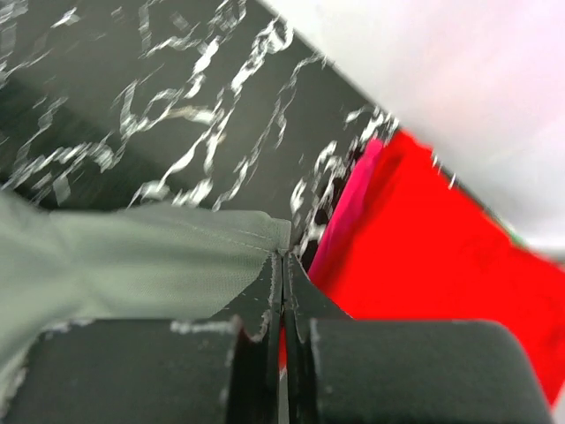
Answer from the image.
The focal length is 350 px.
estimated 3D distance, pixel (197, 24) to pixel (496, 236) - 32 cm
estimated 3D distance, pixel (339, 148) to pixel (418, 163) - 8 cm
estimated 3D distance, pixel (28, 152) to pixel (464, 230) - 34 cm
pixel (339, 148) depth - 34 cm
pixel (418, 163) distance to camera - 29 cm
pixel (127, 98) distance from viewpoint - 27 cm
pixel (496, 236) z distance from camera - 30 cm
